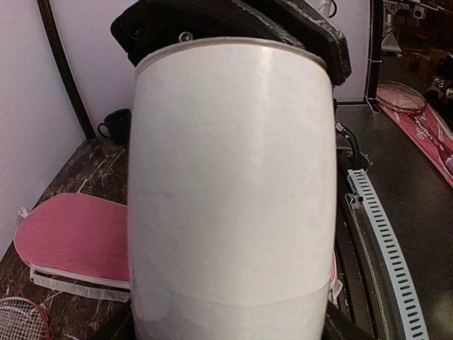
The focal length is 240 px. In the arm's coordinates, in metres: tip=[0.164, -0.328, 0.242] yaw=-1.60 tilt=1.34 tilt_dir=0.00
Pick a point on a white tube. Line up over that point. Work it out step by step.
White tube: at (233, 184)
Spot straight below the gripper: (226, 300)
Gap right in the picture: about 0.009 m
Gap up in the picture: about -0.008 m, after correcting for the viewing angle (in raw pixels, the point is above the landing spot)
Picture right, in the arm's axes = (cos(yaw), sin(yaw)) = (cos(-1.60), sin(-1.60)) = (-0.029, -1.000)
Picture up, in the arm's axes = (-sin(yaw), cos(yaw)) = (1.000, -0.029)
Move = gap right * picture right + gap up * picture up = 0.009 * (-0.029, -1.000) + (-0.008) * (1.000, -0.029) = (-0.008, -0.009) m
Target = tip + move = (0.164, -0.328) + (-0.008, -0.009) = (0.156, -0.337) m
Distance to move = sqrt((-0.008)^2 + (-0.009)^2) = 0.012 m
Lined up already (within 0.02 m)? 0.012 < 0.02, so yes
